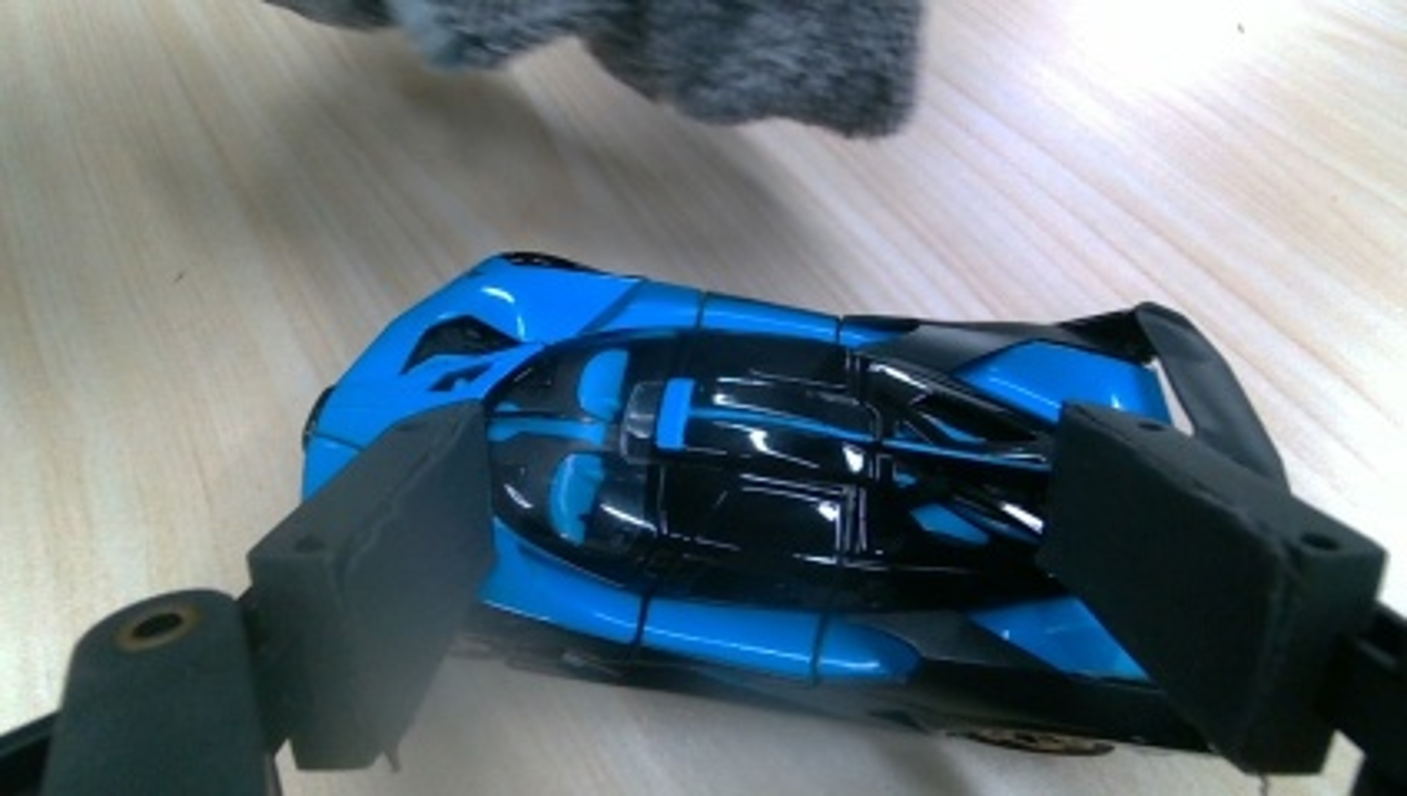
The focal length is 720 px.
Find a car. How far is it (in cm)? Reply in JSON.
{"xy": [768, 465], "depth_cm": 10.3}
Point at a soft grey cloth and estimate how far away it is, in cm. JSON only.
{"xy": [808, 61], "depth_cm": 11.3}
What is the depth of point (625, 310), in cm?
11.8
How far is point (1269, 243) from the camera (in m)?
0.17
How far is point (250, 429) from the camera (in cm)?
13.6
